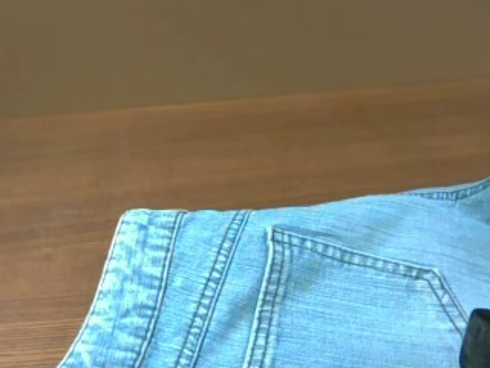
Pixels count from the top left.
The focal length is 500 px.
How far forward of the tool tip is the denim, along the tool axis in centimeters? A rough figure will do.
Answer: 15
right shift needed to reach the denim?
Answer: yep
